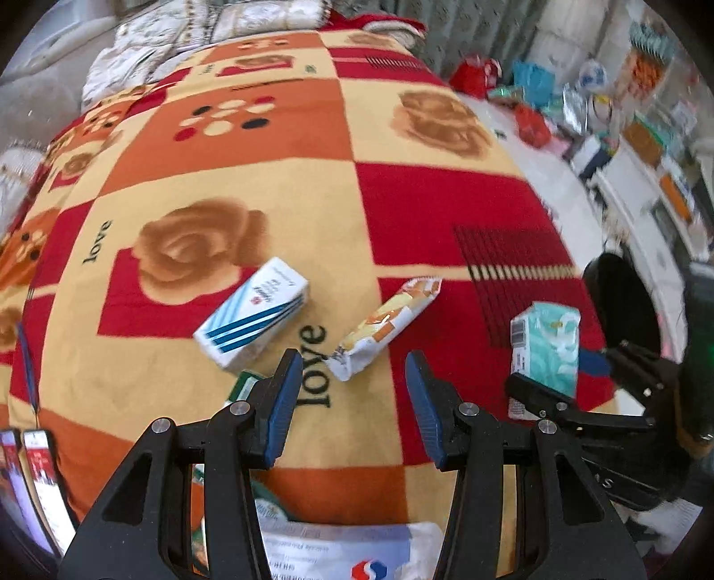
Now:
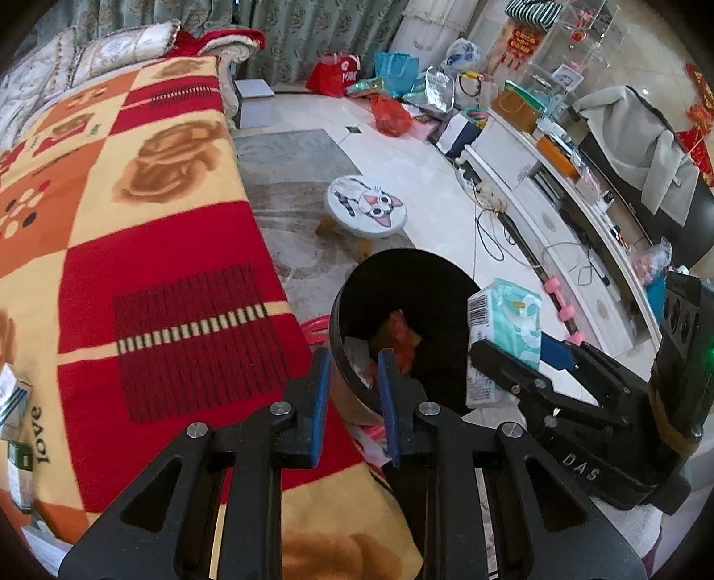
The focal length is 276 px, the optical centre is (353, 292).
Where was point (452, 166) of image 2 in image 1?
[583, 187]
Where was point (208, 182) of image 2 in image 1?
[494, 155]
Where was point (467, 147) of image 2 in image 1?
[597, 172]
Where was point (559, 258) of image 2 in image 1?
[664, 297]
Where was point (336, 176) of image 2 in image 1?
hidden
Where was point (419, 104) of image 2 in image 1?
[556, 121]
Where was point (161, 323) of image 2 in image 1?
[508, 262]
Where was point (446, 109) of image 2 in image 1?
[581, 130]
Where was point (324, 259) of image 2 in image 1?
hidden
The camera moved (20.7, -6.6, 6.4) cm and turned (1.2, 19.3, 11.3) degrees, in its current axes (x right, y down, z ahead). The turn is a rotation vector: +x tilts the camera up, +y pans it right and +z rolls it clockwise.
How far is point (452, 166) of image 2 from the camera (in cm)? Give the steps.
Match in image 1: (583, 187)
Lens distortion: too large to triangulate
Depth ≈ 151.9 cm
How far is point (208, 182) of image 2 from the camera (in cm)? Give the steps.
Match in image 1: (494, 155)
Lens distortion: too large to triangulate
Depth ≈ 26.9 cm
